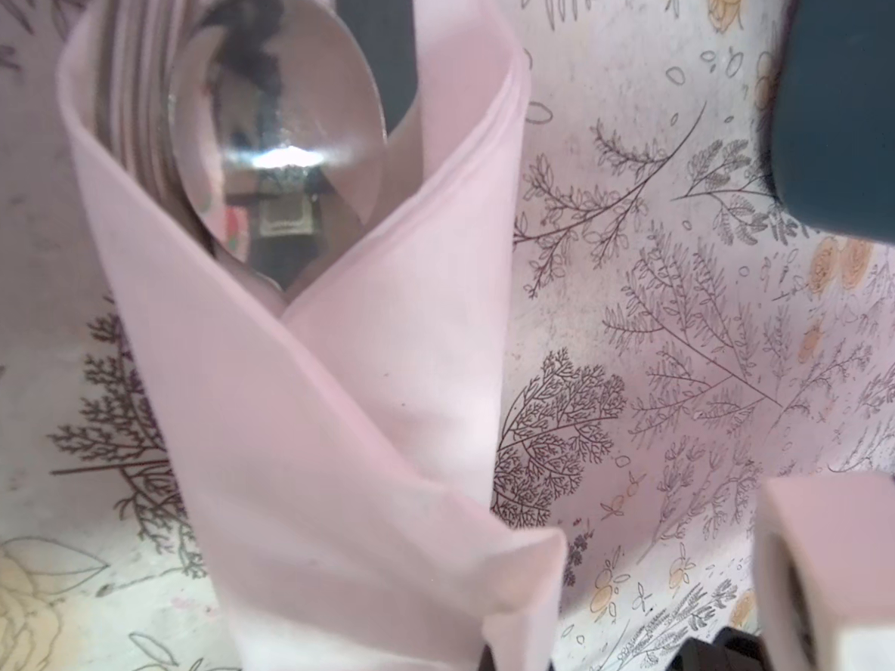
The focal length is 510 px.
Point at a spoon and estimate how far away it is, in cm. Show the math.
Position in the image: (273, 109)
Edge pixels: (191, 205), (360, 49)
Size in pixels = sqrt((360 - 191)^2 + (205 - 49)^2) = 230 px
Real size ≈ 4.1 cm
Depth = focal length * real size / size in pixels = 510 * 4.1 / 230 = 9.1 cm
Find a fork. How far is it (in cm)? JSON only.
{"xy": [137, 39], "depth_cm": 7.9}
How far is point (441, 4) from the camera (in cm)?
10.5
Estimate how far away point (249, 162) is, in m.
0.087
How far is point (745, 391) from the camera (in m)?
0.240
